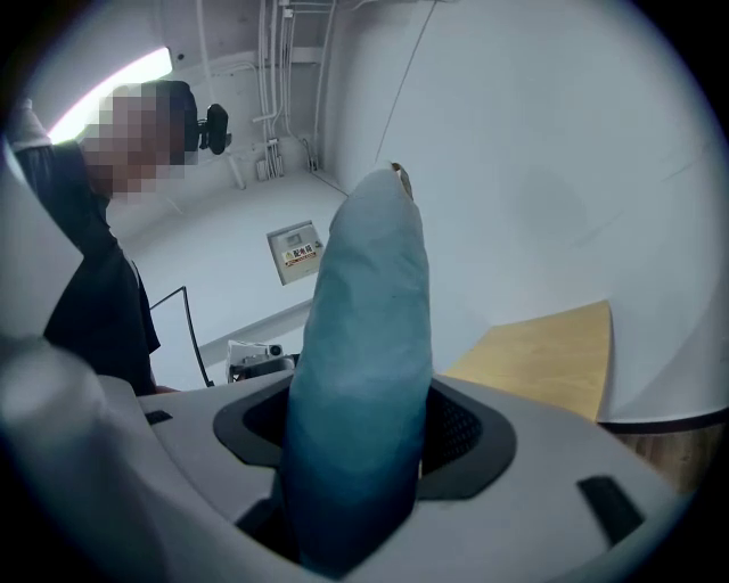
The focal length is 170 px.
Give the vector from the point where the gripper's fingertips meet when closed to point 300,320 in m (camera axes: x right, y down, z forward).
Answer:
(-0.550, 0.215, 1.300)

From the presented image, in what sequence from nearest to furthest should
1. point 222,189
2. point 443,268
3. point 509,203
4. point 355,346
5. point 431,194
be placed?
point 355,346, point 509,203, point 431,194, point 443,268, point 222,189

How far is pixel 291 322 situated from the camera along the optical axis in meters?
1.38

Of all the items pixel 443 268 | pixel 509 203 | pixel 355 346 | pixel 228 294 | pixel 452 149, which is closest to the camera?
pixel 355 346

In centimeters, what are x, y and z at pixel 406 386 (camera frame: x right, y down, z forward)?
(1.8, 4.3, 7.0)

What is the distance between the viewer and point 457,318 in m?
1.06

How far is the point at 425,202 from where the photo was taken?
944 mm

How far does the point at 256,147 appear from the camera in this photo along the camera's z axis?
4.004ft

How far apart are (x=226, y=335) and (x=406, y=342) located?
1.58m

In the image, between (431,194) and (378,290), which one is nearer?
(378,290)

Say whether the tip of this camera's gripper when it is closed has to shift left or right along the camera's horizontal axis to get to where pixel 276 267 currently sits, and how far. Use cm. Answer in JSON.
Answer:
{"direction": "left", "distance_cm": 75.7}

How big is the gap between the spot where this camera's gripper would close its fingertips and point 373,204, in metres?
0.11

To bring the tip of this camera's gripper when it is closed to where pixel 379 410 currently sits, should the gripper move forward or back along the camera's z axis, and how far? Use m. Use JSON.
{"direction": "back", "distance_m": 0.042}

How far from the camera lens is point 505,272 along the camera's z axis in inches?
27.04

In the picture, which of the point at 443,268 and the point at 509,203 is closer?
the point at 509,203

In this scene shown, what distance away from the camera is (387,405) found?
0.07m

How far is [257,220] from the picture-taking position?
1450mm

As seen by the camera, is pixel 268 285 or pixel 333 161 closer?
pixel 268 285

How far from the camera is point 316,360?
2.92 inches

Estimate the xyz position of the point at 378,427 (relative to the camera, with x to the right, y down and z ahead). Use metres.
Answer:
(0.006, 0.061, 0.063)

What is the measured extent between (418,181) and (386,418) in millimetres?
1153

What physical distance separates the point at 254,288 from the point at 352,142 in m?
1.52

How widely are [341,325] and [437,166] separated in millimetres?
1039

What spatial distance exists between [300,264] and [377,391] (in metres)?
1.53

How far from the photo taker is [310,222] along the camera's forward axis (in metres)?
1.57

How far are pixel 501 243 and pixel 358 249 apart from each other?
2.824 feet

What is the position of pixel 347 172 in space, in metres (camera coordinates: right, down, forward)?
(-0.171, -1.159, 1.512)
